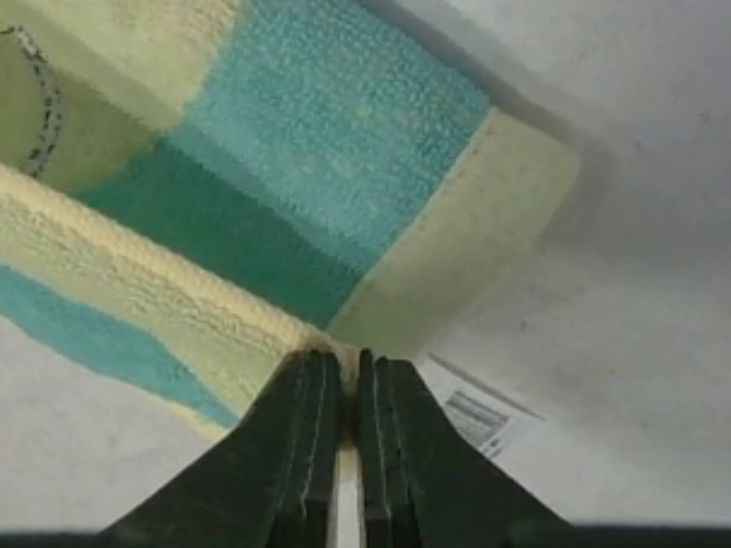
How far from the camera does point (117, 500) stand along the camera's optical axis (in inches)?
11.17

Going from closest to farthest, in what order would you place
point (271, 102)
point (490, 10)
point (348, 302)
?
point (490, 10), point (271, 102), point (348, 302)

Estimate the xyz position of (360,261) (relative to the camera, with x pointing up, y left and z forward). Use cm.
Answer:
(0.2, 0.1, 17.7)

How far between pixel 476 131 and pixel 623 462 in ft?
0.274

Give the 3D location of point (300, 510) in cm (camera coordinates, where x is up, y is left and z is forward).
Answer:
(-2.1, 0.6, 8.5)

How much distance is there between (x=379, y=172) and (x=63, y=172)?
63 millimetres

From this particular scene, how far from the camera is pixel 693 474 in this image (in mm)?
192

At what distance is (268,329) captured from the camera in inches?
6.12

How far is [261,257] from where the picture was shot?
184mm

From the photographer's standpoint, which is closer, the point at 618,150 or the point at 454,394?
the point at 618,150

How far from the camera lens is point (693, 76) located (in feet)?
0.448

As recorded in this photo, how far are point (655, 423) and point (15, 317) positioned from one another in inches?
5.71

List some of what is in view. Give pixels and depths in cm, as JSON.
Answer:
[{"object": "towel", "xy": [310, 126], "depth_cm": 16.1}]

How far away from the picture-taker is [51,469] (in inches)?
11.19

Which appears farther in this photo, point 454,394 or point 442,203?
point 454,394

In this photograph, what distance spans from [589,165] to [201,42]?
0.067 m

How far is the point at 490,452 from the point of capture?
209 mm

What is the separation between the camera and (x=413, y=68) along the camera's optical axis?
0.148m
